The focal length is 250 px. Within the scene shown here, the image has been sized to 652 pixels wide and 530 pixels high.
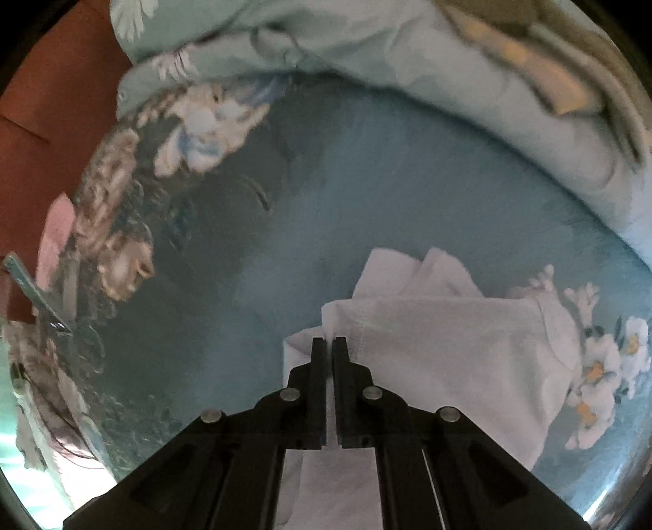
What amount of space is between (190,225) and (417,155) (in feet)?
0.633

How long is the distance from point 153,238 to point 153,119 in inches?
8.22

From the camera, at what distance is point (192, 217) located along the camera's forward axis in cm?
19.3

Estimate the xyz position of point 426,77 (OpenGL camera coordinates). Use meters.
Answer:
(0.073, 0.144, -0.125)

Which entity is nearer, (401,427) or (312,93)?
(401,427)

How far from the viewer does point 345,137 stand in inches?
6.77

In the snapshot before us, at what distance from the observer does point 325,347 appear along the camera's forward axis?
0.113 meters

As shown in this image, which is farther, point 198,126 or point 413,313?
point 198,126

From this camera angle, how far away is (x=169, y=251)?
194 millimetres

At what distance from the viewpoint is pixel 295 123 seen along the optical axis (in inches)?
7.28

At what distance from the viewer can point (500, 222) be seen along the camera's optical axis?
0.455 feet

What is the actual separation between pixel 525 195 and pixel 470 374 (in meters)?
0.136

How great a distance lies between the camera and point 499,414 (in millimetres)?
110

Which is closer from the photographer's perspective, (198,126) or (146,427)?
(146,427)

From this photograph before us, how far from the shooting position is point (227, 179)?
191 mm

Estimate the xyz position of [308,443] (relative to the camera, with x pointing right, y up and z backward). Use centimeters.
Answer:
(-0.5, -4.9, -6.2)

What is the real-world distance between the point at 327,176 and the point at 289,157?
0.125 ft

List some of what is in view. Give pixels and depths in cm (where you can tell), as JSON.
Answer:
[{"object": "garment", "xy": [440, 351], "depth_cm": 12.6}, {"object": "pale blue duvet", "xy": [408, 61]}]
